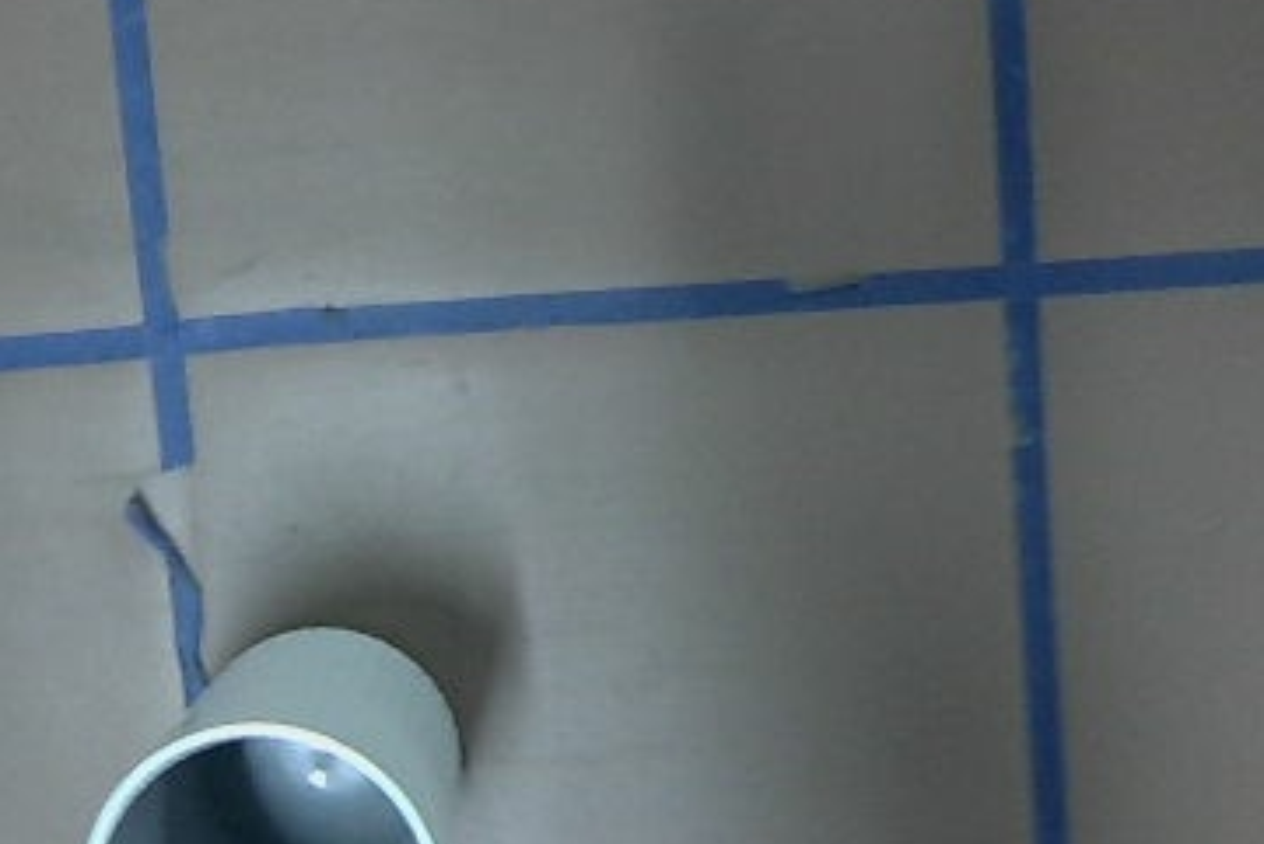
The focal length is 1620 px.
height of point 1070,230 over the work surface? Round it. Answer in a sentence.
It's 0.00 metres up.

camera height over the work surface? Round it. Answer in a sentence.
It's 0.45 metres up.

